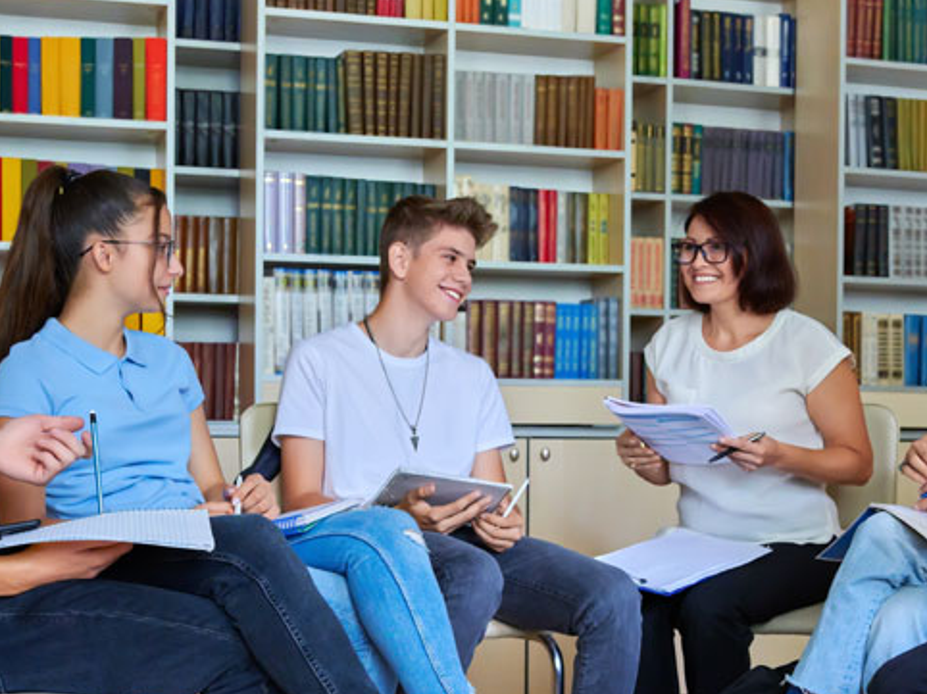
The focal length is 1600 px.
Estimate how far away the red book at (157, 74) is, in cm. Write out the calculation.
Edges: (156, 37), (155, 121)
Actual span: about 21.7 cm
Span in the image = sqrt((156 - 155)^2 + (121 - 37)^2) = 84 px
Depth = focal length * actual span / span in the image = 1600 * 21.7 / 84 = 413.3 cm
